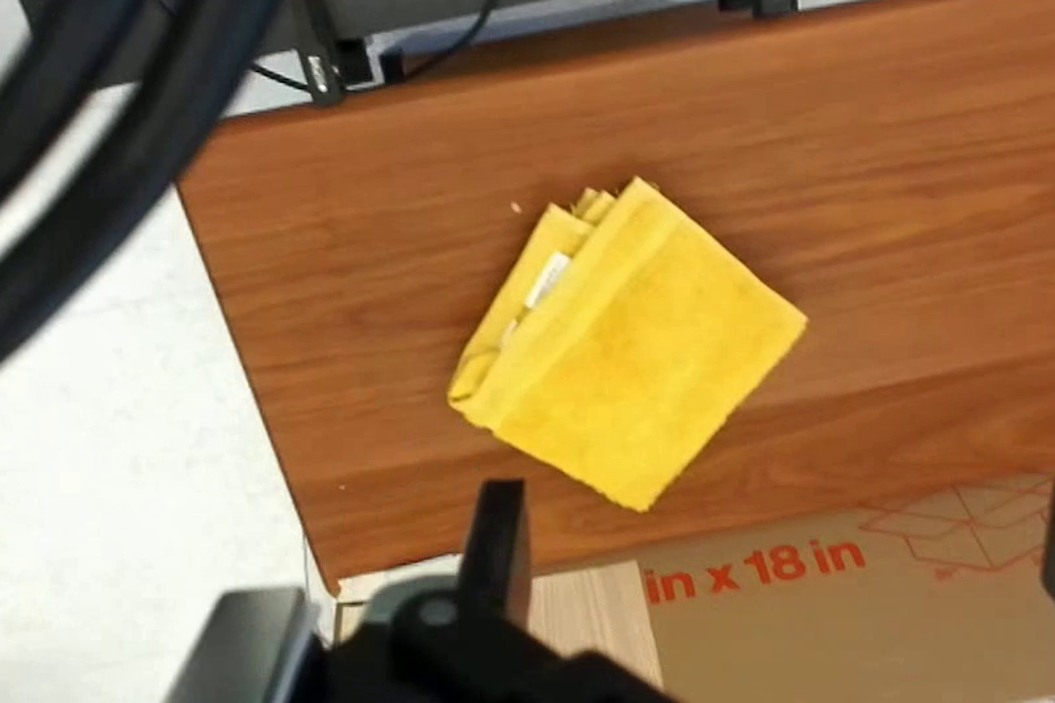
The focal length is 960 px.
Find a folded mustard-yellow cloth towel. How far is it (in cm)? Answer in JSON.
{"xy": [641, 360], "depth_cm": 62.7}
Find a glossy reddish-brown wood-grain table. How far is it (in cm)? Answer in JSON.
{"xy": [310, 279], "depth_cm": 59.4}
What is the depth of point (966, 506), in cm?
74.0
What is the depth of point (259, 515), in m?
1.560
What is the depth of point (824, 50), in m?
0.561
